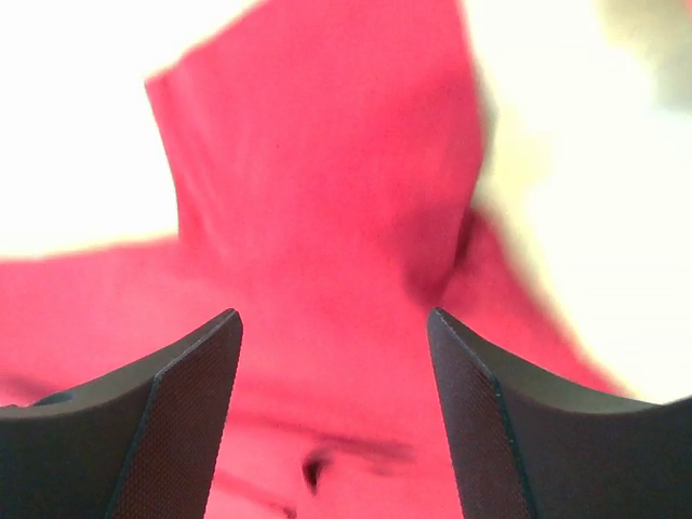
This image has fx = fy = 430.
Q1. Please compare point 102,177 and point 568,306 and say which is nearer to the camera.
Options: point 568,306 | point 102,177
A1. point 568,306

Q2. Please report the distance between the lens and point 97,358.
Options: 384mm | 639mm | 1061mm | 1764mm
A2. 384mm

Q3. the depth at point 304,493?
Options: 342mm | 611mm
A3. 342mm

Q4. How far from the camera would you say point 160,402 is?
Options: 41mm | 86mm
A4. 86mm

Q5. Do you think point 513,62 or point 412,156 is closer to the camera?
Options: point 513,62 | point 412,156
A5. point 513,62

